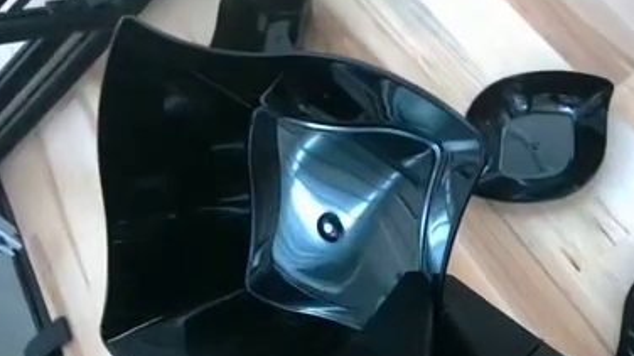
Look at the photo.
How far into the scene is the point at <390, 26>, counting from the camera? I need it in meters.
0.437m
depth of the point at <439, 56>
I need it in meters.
0.410m
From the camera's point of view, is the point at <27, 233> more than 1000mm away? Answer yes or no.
no
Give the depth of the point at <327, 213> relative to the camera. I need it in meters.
0.133m
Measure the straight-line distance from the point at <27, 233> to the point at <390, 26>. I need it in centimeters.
43.2cm
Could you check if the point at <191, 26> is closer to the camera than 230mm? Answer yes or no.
no
